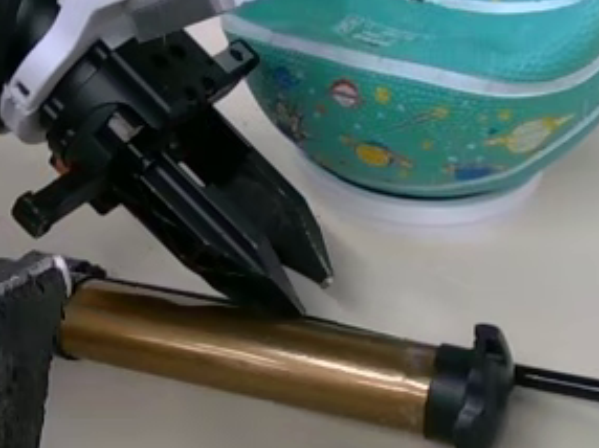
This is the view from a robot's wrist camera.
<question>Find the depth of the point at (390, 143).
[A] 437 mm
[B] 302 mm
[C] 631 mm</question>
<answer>[B]</answer>
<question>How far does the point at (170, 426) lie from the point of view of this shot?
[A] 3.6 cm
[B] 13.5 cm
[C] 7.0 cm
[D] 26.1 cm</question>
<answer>[D]</answer>
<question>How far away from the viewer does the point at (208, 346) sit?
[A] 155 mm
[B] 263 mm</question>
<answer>[B]</answer>
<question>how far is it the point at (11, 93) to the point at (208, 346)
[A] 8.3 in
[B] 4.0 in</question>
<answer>[B]</answer>
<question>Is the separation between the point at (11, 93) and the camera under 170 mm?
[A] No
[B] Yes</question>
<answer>[A]</answer>
